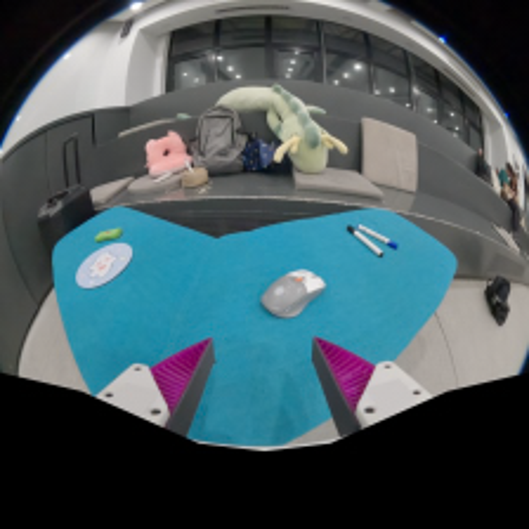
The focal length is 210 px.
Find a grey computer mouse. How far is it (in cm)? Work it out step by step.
Location: (286, 296)
Edge pixels: (281, 279), (305, 305)
Span in pixels = √((305 − 281)² + (305 − 279)²) = 35 px
Physical span ≈ 6.2 cm
Depth = focal length × physical span / span in pixels = 210 × 6.2 / 35 = 37.2 cm
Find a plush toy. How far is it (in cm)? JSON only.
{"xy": [305, 142], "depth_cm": 88.4}
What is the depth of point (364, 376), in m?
0.10
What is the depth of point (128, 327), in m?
0.30
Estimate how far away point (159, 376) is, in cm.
9.6
